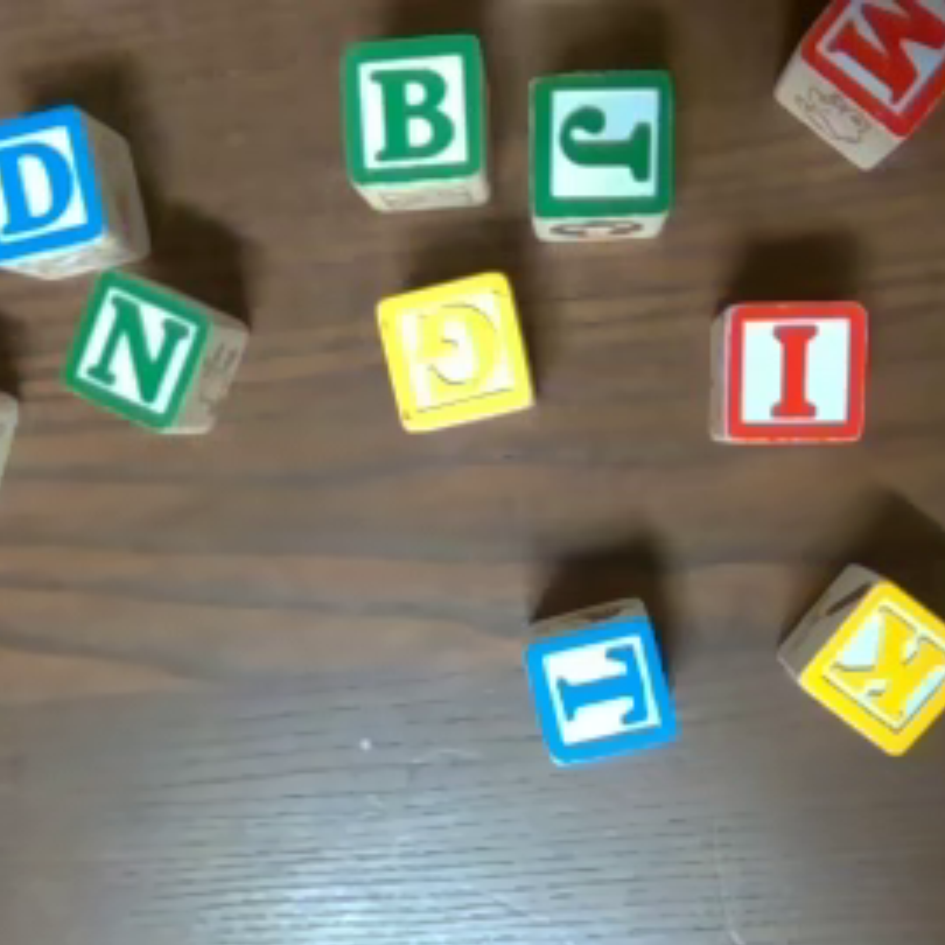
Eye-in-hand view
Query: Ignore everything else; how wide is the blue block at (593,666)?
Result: It measures about 3.0 centimeters.
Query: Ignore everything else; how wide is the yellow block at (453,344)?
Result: I'd estimate 3.0 centimeters.
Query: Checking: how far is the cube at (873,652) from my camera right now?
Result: Approximately 25.6 centimeters.
